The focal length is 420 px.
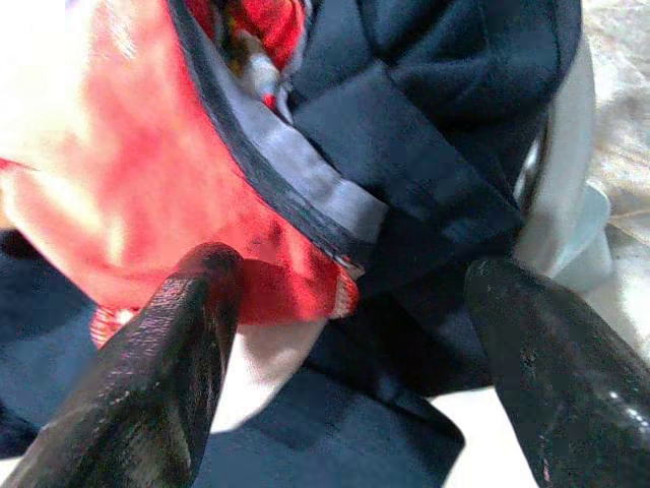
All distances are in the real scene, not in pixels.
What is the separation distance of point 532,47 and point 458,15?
22 mm

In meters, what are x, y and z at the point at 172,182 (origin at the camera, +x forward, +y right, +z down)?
(0.112, -0.043, -0.017)

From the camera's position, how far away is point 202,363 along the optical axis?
0.229ft

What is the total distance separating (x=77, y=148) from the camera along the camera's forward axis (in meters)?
0.114

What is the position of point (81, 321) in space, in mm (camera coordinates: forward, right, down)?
(139, -85, 27)

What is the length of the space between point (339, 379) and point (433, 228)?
5.5 cm

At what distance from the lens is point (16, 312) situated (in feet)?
0.458

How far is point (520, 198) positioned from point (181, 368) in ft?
0.452

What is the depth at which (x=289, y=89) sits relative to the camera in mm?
129

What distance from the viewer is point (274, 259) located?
4.33 inches

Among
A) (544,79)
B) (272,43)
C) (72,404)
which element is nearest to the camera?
(72,404)

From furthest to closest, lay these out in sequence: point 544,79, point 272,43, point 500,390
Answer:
point 272,43, point 544,79, point 500,390

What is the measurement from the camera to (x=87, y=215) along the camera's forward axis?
115 mm

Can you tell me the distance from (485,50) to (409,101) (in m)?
0.028

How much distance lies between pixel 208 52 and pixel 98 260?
0.217 feet

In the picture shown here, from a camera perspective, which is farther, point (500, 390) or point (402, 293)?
point (402, 293)

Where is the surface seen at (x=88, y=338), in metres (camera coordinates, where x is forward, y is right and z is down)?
(0.136, -0.081, 0.032)

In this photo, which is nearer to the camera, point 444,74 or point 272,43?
point 444,74

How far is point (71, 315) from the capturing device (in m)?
0.140

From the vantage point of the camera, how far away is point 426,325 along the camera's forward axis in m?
0.131

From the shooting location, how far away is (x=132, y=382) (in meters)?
0.055

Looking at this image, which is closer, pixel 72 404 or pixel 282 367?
pixel 72 404

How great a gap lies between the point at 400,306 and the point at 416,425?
0.037 m
